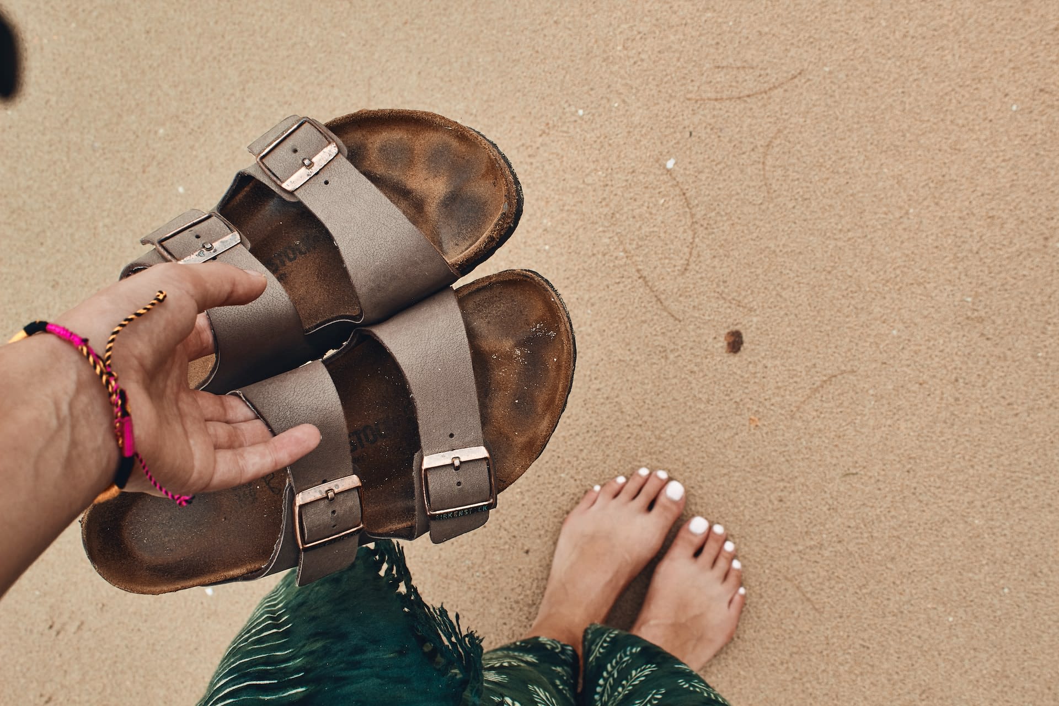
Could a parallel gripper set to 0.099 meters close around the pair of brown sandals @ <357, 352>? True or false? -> false
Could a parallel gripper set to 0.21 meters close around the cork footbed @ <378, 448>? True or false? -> true
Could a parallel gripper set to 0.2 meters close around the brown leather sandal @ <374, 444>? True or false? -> true
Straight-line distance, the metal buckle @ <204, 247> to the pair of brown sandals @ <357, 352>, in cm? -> They're about 8.4 centimeters apart.
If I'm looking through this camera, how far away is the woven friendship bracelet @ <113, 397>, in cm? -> About 23.6 centimeters.
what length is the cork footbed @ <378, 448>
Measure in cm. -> About 26.0 centimeters.
